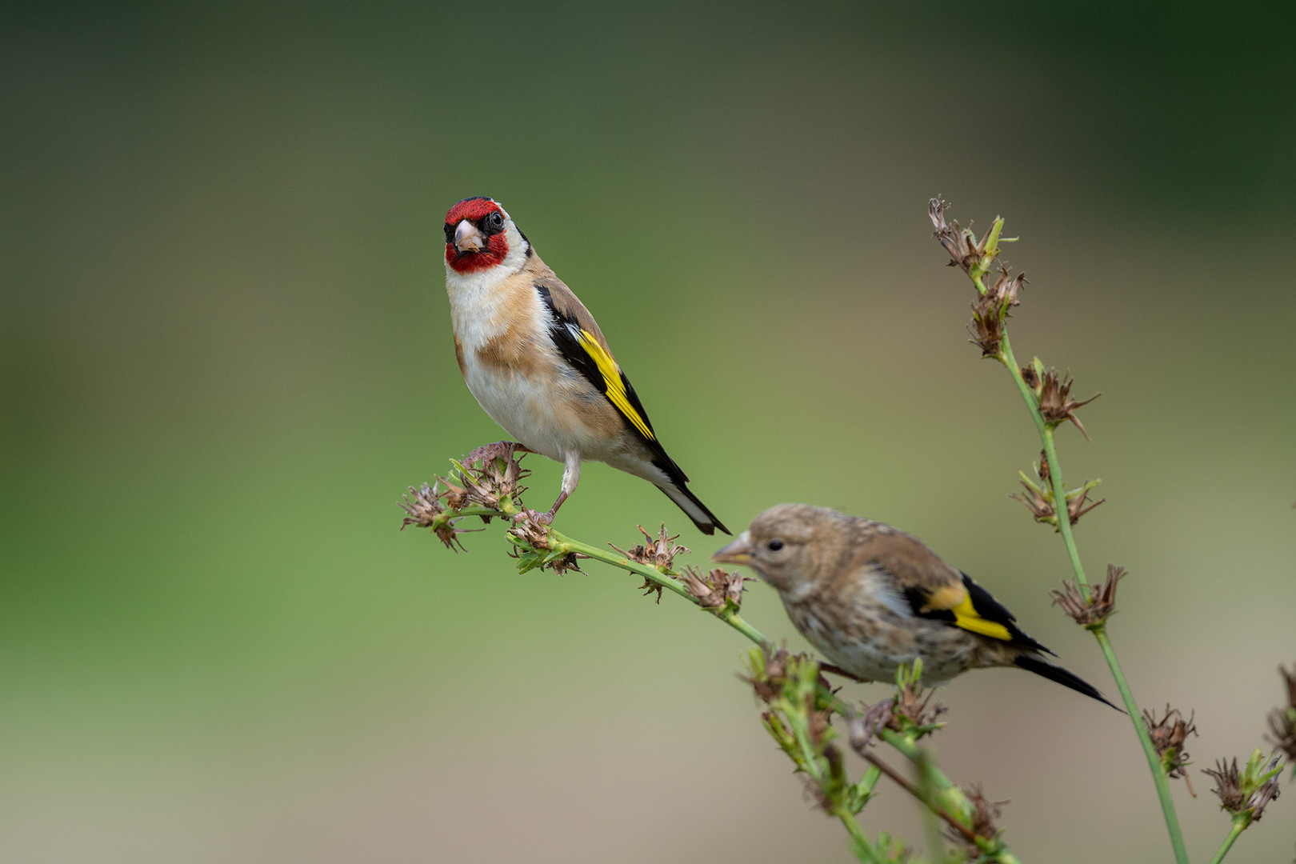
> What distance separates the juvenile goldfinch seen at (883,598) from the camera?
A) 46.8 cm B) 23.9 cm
A)
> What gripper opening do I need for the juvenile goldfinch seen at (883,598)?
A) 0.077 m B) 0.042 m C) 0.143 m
B)
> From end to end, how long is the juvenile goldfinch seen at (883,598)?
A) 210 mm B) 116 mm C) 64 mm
B)
